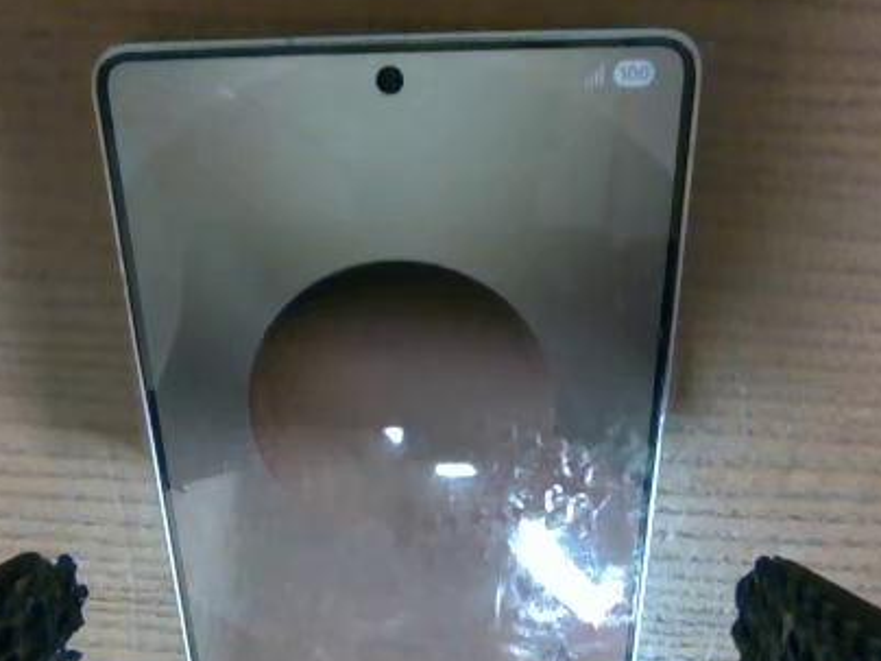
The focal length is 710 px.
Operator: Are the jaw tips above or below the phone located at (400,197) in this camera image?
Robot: below
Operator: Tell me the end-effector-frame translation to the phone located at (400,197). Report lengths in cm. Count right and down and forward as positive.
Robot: (+0.0, -4.7, +2.8)
